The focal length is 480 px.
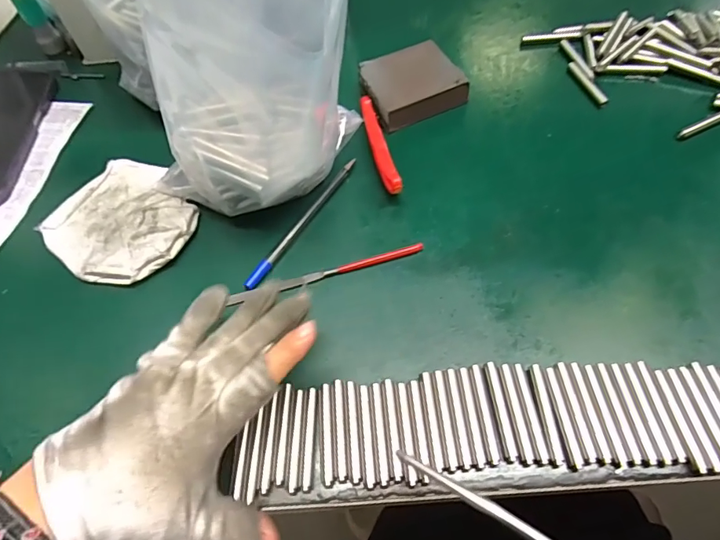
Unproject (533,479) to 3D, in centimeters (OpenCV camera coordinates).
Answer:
(9.7, 11.8, 26.8)

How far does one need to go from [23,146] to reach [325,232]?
0.303 meters

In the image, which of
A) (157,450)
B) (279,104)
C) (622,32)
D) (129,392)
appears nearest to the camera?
(157,450)

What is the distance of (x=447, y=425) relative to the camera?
0.282 metres

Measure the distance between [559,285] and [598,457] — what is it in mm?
116

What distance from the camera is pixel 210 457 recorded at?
0.234 m

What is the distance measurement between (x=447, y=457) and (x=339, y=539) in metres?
0.787

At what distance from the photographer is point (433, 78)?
1.379 ft

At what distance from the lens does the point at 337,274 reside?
346 mm

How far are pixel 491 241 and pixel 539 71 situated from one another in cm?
20.7

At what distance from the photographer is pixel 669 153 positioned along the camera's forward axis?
38.7cm

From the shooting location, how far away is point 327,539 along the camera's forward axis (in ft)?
3.065

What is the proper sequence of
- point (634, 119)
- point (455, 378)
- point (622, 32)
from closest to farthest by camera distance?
1. point (455, 378)
2. point (634, 119)
3. point (622, 32)

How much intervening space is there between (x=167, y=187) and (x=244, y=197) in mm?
89

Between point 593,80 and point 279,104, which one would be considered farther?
point 593,80

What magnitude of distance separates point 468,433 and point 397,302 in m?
0.098

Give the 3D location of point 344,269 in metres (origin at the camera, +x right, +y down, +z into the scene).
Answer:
(-0.011, 0.000, 0.347)

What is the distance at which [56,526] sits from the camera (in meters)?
0.205

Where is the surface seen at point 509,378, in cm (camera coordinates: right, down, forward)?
(9.2, 6.7, 29.3)

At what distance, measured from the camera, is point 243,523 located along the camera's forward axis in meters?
0.224

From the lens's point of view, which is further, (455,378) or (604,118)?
(604,118)

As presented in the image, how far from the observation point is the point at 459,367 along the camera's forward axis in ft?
0.993

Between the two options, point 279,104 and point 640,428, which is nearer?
point 640,428
